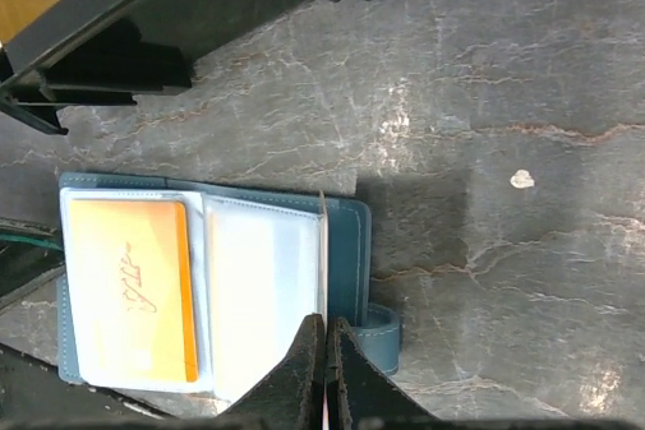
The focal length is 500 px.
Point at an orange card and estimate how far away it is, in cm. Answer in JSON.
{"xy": [128, 254], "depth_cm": 22.3}
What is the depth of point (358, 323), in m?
0.193
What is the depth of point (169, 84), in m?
0.190
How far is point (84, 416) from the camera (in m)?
0.302
